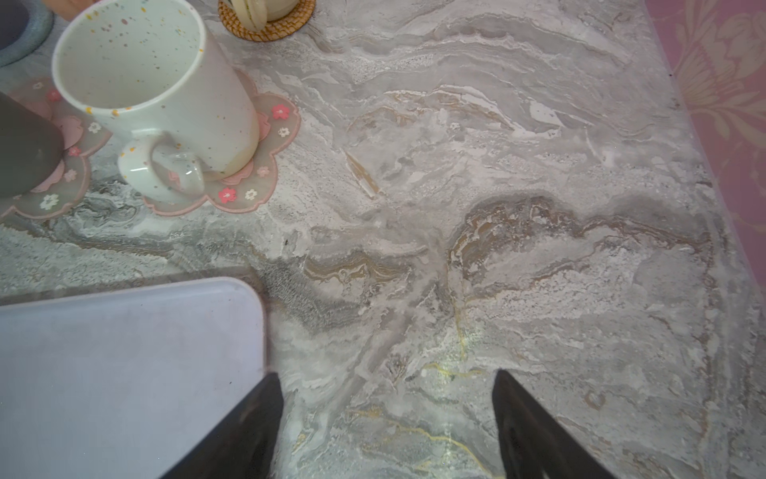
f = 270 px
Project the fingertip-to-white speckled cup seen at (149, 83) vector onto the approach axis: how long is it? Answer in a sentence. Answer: The remaining forward travel before the fingers are even with the white speckled cup seen at (149, 83) is 7.1 inches.
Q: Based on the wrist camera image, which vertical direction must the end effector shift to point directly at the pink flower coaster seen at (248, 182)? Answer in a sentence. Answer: Pointing the TCP at the pink flower coaster seen at (248, 182) means moving it in the image up.
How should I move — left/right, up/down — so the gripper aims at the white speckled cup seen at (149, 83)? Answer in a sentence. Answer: The planar move that aligns the end effector with the white speckled cup seen at (149, 83) is 7.3 inches to the left and 3.6 inches up.
